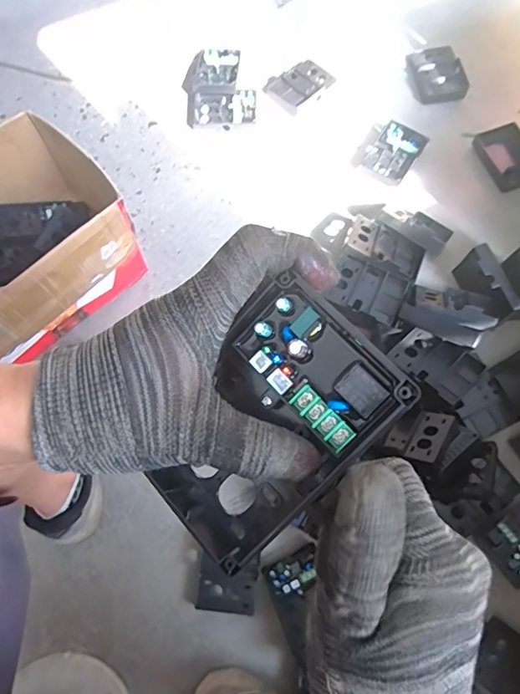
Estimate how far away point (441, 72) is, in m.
0.987
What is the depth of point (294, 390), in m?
0.219
